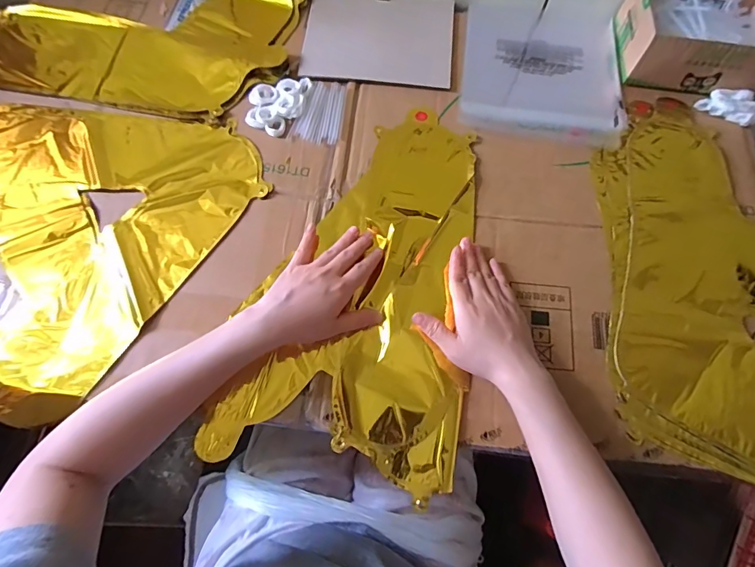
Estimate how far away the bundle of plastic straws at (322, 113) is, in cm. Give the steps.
Endpoints: (327, 82), (313, 142)
Real span: about 7.6 cm
Apparent span = sqrt((327 - 313)^2 + (142 - 82)^2) = 62 px
Focal length: about 420 px
Depth = focal length * real span / apparent span = 420 * 7.6 / 62 = 51.5 cm
